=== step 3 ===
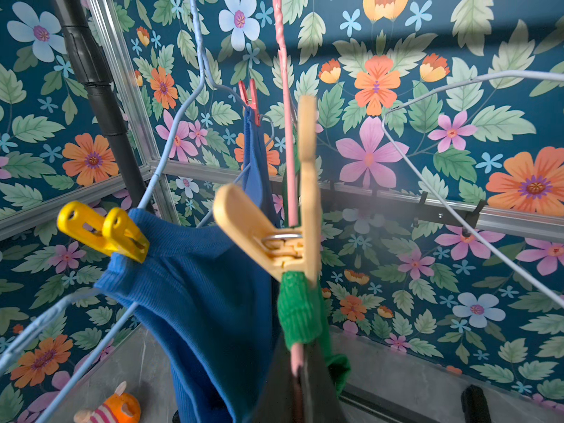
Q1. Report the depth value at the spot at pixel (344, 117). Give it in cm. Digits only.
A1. 42.0

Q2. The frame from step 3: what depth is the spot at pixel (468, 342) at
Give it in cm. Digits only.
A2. 51.2

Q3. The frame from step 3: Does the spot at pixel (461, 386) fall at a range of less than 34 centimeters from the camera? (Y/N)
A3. N

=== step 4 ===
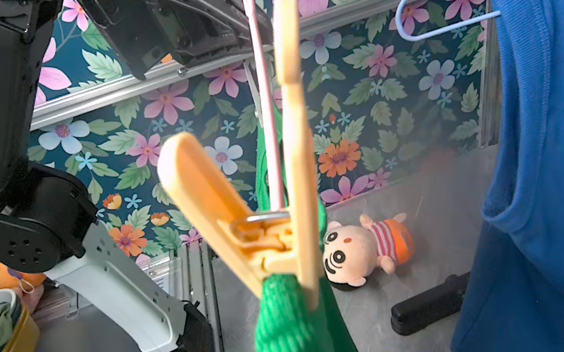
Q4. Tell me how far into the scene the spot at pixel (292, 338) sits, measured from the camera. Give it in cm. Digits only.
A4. 7.3

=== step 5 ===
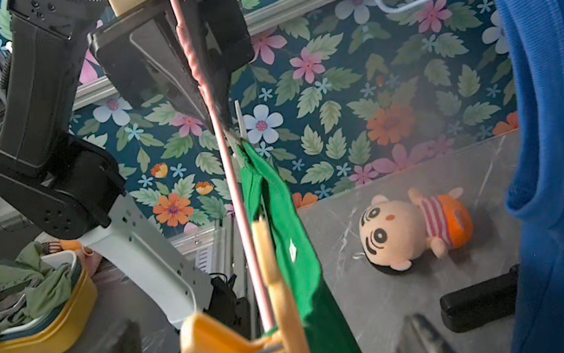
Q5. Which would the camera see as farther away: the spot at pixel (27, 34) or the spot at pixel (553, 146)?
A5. spot at pixel (27, 34)

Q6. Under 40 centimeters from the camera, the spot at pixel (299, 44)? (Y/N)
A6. N

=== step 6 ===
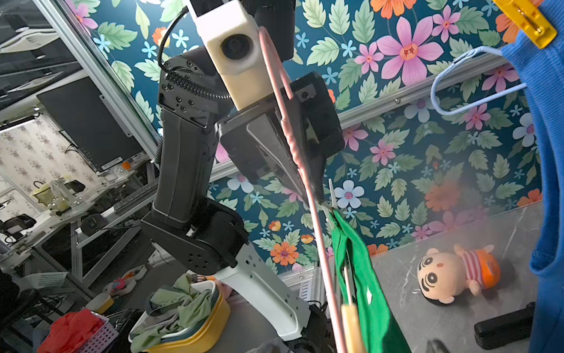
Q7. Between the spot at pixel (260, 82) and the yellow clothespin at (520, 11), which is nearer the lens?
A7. yellow clothespin at (520, 11)

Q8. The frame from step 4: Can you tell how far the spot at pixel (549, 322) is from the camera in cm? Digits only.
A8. 43.9

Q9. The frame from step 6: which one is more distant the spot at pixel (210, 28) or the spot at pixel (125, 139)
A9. spot at pixel (125, 139)

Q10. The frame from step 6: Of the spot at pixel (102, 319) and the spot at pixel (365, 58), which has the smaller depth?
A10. spot at pixel (365, 58)

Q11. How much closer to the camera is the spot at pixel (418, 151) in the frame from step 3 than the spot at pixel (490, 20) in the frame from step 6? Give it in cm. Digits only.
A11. 14.7

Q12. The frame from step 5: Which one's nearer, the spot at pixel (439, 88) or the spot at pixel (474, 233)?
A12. spot at pixel (474, 233)

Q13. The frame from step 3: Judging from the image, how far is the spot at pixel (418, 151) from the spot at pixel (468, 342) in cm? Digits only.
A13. 42.3

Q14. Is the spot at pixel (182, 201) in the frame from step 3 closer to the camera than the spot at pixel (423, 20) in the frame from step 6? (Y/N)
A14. N

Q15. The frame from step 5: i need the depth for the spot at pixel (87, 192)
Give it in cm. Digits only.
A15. 47.0

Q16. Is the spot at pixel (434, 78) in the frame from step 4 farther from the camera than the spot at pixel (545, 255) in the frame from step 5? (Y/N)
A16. Y

